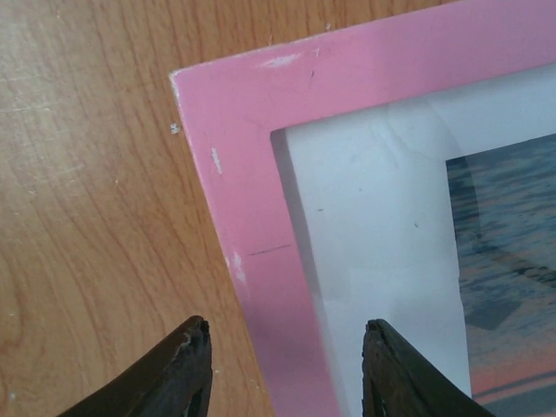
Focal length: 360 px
Where along the depth axis is point (190, 159), counting from the camera? Answer in cm. Roughly is fine.
11 centimeters
Is it point (298, 152) or point (44, 341) that's closer to the camera?
Point (298, 152)
From this vantage point, how far off is point (368, 105)? Answer in cm. Roughly is fine.
9 centimeters
How distant is point (403, 293) from point (107, 25)? Answer in cm. Roughly is fine.
12 centimeters
How far does point (403, 293) lie from the point of view of this shot? Answer in cm. Roughly is fine.
12 centimeters
So how far away from us is point (107, 25) in this picture? Answer in cm. Roughly is fine.
10 centimeters
Straight-line distance, point (298, 152) to point (190, 159)? Answer in cm. Roughly is fine.
3 centimeters
Where along the depth axis is point (56, 66), counting from the camera? Answer in cm. Roughly is fine.
10 centimeters
